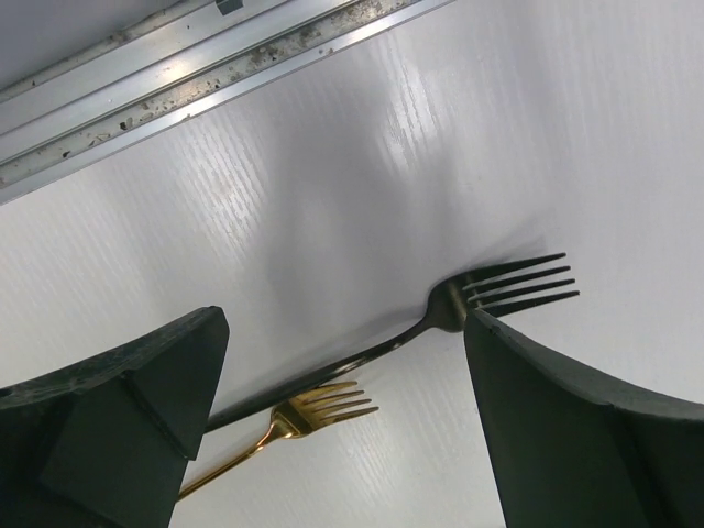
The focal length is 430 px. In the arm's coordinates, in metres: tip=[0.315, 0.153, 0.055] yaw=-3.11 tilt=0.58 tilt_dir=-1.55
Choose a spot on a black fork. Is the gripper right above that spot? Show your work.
Black fork: pixel (468, 290)
Where the gripper would land: (346, 273)
Error right in the picture ≈ 0.055 m
Error up in the picture ≈ -0.008 m
Picture right, in the arm's axes = (cos(yaw), sin(yaw)) = (cos(-3.11), sin(-3.11)) = (-1.000, -0.032)
Picture up, in the arm's axes = (-sin(yaw), cos(yaw)) = (0.032, -1.000)
Move = error right * picture right + error up * picture up = 0.055 * (-1.000, -0.032) + (-0.008) * (0.032, -1.000) = (-0.055, 0.006) m
Target = tip + move = (0.315, 0.153) + (-0.055, 0.006) = (0.260, 0.159) m
Distance to move = sqrt((-0.055)^2 + 0.006^2) = 0.055 m
Lined up (within 0.02 m)? 0.055 >= 0.02, so no
